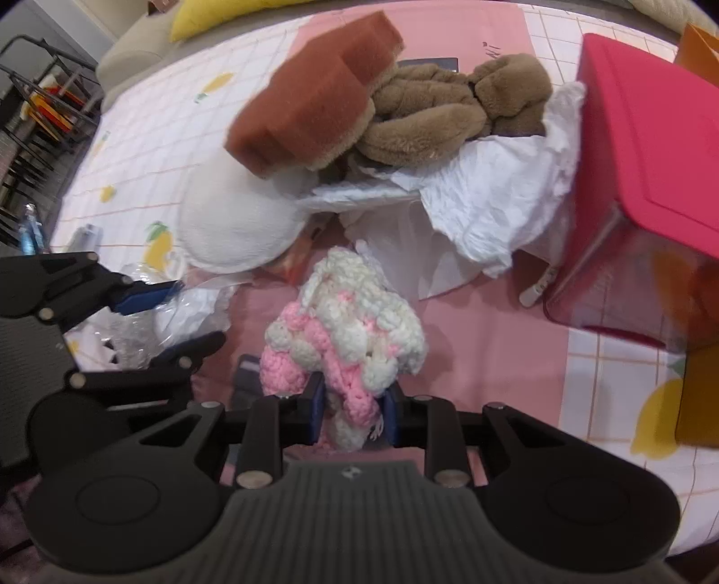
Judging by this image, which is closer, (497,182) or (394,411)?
(394,411)

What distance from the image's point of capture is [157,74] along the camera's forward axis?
48.1cm

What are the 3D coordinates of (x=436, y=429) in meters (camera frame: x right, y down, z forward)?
(0.020, 0.031, 0.078)

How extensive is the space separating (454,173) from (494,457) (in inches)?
4.74

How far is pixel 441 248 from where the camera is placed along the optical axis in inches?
7.06

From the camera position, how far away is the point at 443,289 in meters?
0.20

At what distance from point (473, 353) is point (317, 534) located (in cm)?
16.2

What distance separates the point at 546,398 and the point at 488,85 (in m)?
0.18

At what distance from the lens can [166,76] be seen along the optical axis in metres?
0.46

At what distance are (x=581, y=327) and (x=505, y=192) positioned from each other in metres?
0.10

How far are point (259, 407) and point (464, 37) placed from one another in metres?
0.39

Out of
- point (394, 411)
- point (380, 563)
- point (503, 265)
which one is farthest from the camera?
point (503, 265)

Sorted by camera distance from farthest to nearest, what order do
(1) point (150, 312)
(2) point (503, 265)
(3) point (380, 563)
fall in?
(1) point (150, 312)
(2) point (503, 265)
(3) point (380, 563)

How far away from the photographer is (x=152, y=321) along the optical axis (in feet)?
0.60

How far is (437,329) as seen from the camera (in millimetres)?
197

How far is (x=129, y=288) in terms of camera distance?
159 millimetres

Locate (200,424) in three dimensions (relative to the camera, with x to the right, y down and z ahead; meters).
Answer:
(-0.039, 0.031, 0.076)

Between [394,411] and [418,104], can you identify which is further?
[418,104]

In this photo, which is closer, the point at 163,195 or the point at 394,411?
the point at 394,411

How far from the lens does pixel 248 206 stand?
194 millimetres

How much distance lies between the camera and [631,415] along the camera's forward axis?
144mm

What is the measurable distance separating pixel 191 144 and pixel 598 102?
0.39 m

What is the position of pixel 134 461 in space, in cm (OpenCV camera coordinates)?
(-4.6, 3.3, 5.4)
